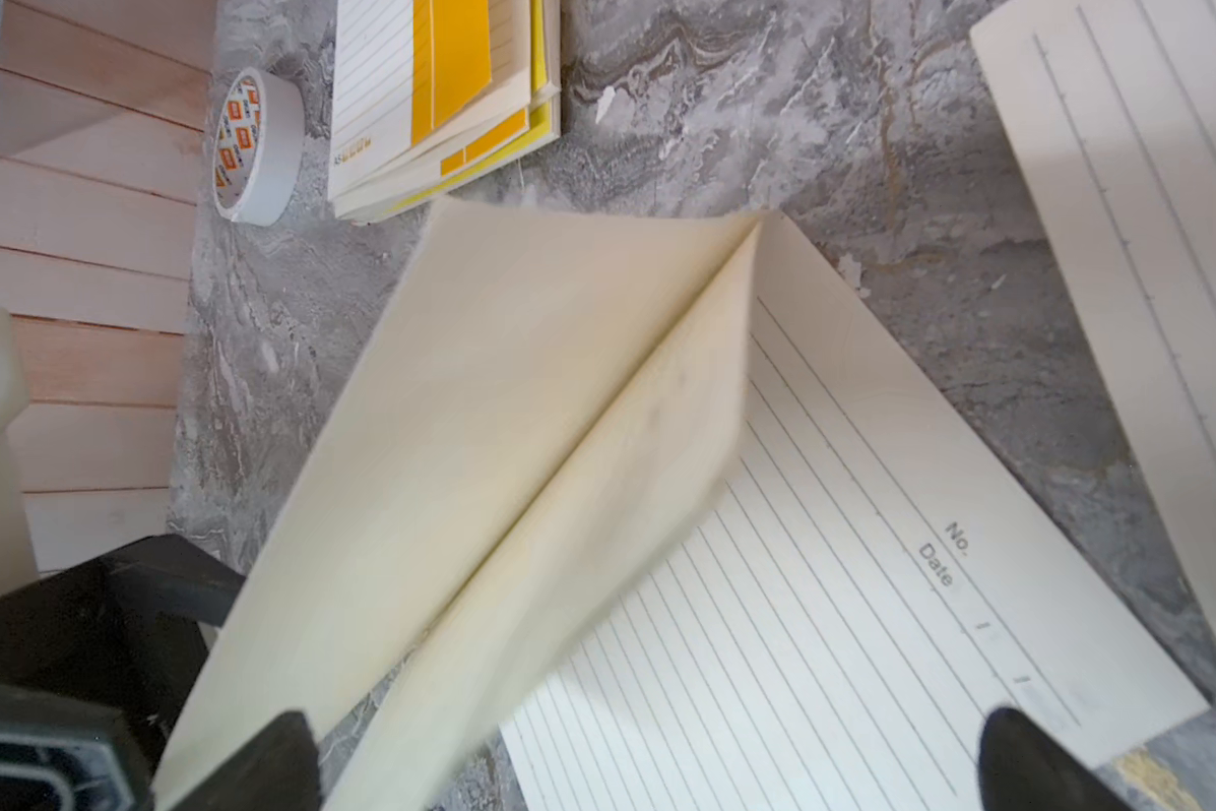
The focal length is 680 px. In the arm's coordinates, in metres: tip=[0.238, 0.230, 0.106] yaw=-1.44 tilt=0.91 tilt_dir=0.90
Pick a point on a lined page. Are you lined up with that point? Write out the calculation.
Lined page: pixel (825, 610)
Spot straight below the gripper: (920, 634)
Gap right in the picture ≈ -0.025 m
Gap up in the picture ≈ 0.002 m
Picture right, in the arm's axes = (cos(yaw), sin(yaw)) = (cos(-1.44), sin(-1.44)) = (0.130, -0.991)
Picture up, in the arm's axes = (-sin(yaw), cos(yaw)) = (0.991, 0.130)
Move = gap right × picture right + gap up × picture up = -0.025 × (0.130, -0.991) + 0.002 × (0.991, 0.130) = (-0.001, 0.025) m
Goal = tip + move = (0.238, 0.230) + (-0.001, 0.025) = (0.237, 0.255) m
Length of the move = √((-0.001)² + 0.025²) = 0.025 m
Lined up (within 0.02 m)? 0.025 ≥ 0.02, so no
